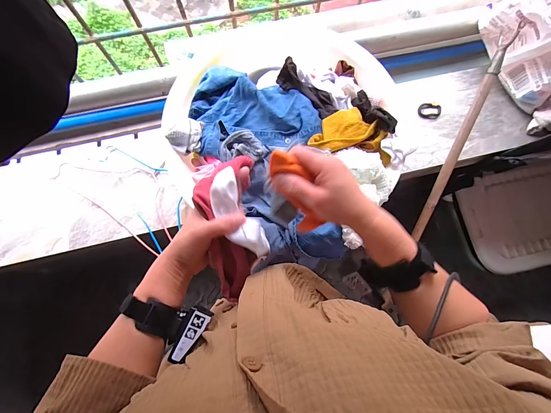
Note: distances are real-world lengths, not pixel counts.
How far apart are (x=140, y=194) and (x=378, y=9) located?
762 millimetres

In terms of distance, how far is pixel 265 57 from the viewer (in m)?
0.700

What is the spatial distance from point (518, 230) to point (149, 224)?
1248 mm

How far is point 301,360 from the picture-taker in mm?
217

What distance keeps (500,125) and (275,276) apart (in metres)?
0.761

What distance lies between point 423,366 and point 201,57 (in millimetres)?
708

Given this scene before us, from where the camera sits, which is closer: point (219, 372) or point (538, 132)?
point (219, 372)

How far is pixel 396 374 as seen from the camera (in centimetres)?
20.1

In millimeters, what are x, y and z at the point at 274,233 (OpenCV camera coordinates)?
(-1, 49, 524)

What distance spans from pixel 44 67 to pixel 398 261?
369mm

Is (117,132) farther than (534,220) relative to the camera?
No

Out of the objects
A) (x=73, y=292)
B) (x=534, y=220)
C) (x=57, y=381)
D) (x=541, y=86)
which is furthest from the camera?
(x=73, y=292)

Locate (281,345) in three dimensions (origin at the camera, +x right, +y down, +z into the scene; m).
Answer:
(0.005, 0.112, 0.234)

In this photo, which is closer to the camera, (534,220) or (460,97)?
(460,97)

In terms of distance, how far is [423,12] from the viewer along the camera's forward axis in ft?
2.449

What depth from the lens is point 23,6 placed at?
0.203 m

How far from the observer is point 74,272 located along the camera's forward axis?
4.563ft

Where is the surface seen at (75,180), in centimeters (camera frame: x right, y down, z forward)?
(-46.9, -6.1, 68.0)

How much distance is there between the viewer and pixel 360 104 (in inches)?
22.72

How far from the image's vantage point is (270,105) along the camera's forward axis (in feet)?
1.832

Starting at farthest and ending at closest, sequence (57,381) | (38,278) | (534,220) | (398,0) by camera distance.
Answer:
(38,278)
(534,220)
(398,0)
(57,381)

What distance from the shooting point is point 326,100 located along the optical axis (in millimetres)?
574

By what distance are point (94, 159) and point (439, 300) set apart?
0.767 metres
